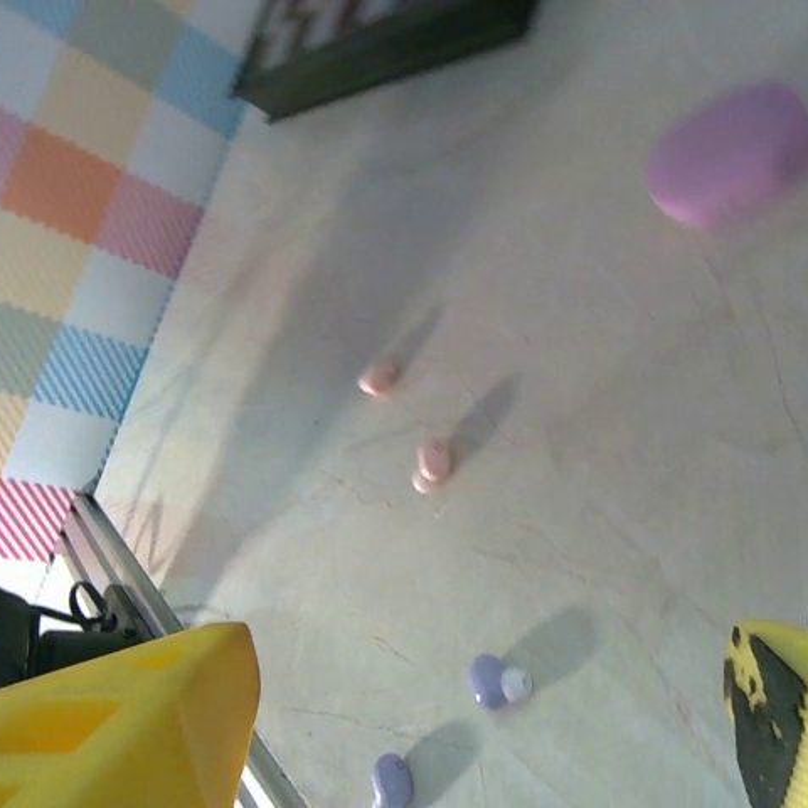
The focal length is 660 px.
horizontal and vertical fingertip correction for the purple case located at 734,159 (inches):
right 3.5 and up 1.9
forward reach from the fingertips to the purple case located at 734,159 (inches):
7.2
